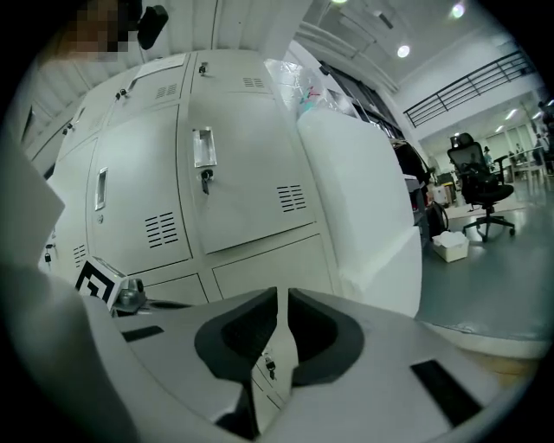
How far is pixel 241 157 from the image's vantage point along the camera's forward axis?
267mm

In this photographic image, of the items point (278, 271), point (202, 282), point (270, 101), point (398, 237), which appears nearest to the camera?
point (202, 282)

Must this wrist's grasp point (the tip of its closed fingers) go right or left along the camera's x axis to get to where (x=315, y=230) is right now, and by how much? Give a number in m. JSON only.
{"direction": "right", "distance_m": 0.098}

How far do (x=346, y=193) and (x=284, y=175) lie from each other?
0.17 meters

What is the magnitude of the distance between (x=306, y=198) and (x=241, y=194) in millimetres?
163

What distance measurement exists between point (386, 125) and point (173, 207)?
466.1 cm

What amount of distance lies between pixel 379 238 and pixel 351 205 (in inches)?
5.96

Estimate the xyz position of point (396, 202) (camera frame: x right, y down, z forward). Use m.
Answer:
(0.461, -0.080, 0.412)

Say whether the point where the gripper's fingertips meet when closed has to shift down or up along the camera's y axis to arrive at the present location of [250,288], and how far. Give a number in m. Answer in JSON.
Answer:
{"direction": "down", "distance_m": 0.091}

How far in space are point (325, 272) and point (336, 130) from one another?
417mm

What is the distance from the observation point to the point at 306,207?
32.8 centimetres

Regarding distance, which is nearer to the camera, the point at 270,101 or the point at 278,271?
the point at 278,271

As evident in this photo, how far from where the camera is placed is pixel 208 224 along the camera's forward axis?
8.85 inches

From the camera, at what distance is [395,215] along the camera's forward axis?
1.291 ft

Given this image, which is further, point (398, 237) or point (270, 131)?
point (398, 237)

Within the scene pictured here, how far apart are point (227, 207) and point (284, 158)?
189 mm

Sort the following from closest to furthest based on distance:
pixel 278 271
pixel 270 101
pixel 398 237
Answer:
pixel 278 271 < pixel 270 101 < pixel 398 237

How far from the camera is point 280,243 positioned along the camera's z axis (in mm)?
295

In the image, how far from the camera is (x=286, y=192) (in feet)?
1.00

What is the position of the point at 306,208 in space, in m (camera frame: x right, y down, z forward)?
(0.067, -0.036, 0.327)

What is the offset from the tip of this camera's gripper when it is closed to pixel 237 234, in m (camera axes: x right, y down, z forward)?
(-0.078, -0.028, 0.143)

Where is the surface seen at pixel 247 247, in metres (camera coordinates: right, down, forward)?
(-0.071, 0.053, 0.269)

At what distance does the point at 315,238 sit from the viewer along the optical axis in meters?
0.33

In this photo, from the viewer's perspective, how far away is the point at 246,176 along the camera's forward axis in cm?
26.8

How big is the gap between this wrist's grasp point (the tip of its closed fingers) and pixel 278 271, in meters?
0.19

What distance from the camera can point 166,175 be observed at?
0.730ft

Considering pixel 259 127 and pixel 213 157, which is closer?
pixel 213 157
